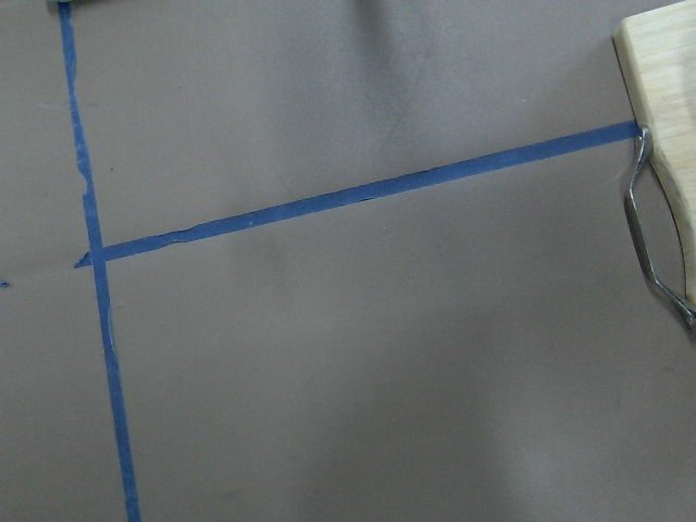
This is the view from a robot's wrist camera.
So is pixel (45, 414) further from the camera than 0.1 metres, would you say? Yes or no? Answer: Yes.
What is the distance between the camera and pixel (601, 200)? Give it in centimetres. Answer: 29.4 centimetres.
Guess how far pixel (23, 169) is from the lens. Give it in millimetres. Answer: 365 millimetres.
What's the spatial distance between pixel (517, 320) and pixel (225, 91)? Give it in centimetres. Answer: 24.0 centimetres.
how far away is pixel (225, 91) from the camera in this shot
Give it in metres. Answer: 0.341 metres.
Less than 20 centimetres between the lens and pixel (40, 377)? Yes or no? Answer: No.
